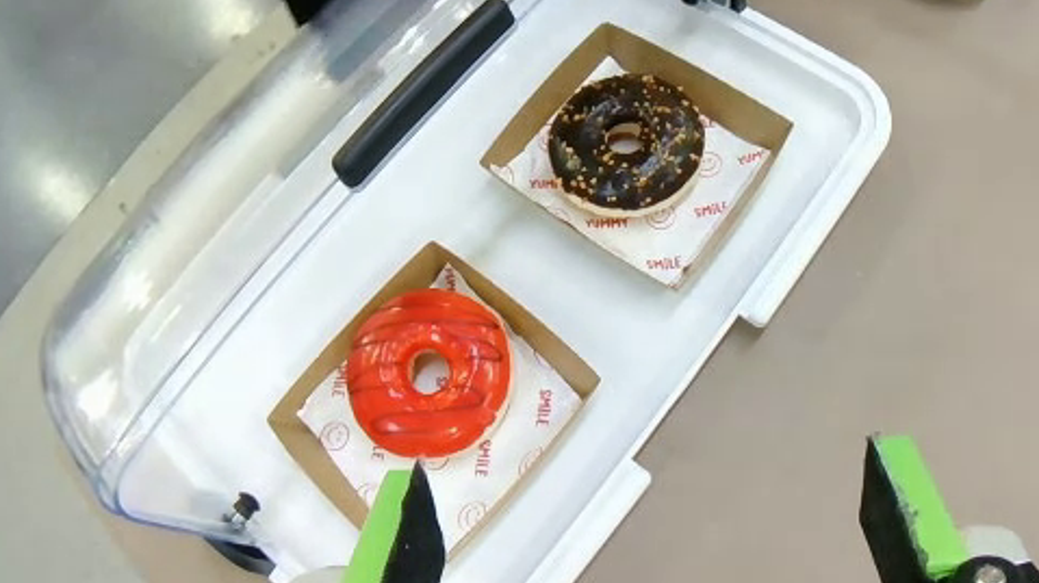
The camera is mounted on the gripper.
A grasp on the chocolate donut at (627, 133) requires a jaw opening of about 9.0 centimeters.
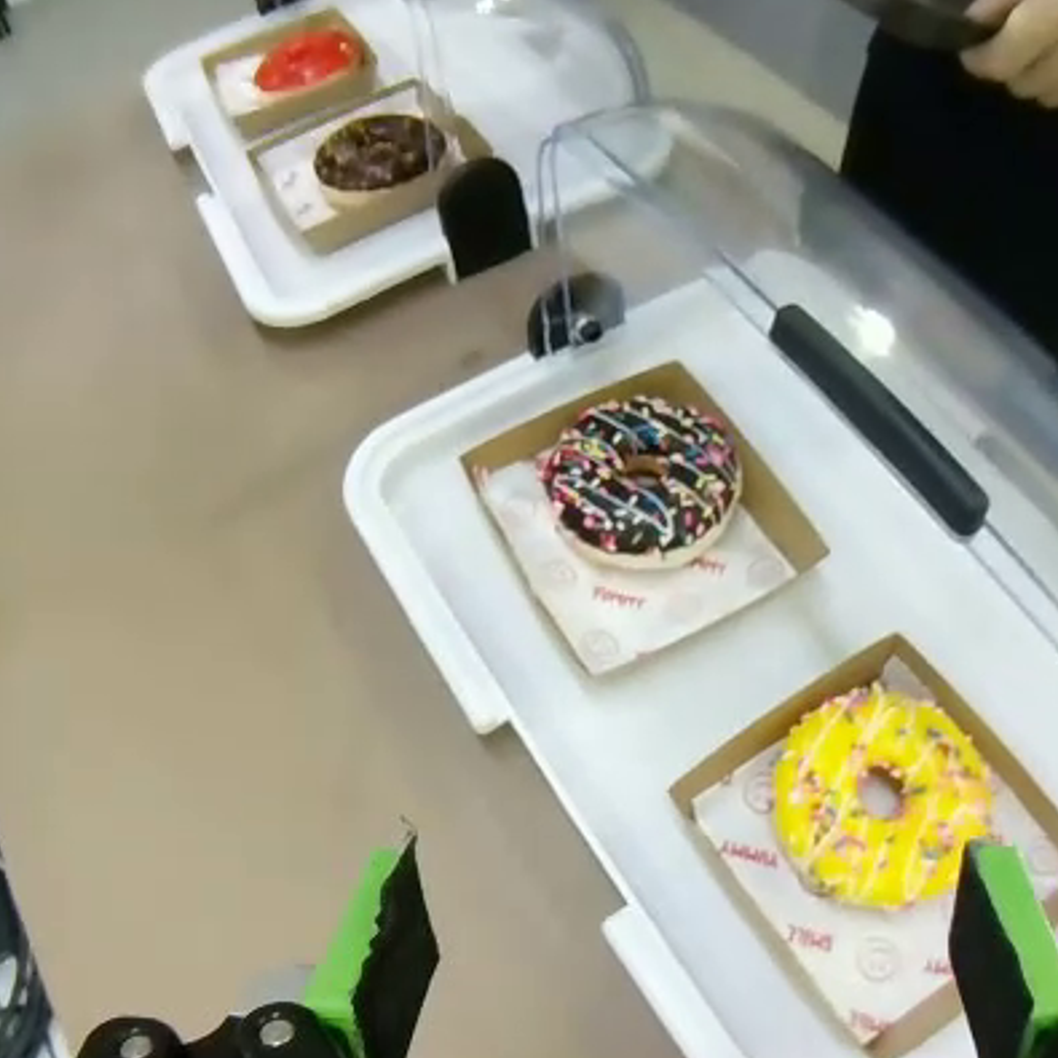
A grasp on the sprinkled donut at (644, 478) requires a jaw opening of about 9.5 centimeters.
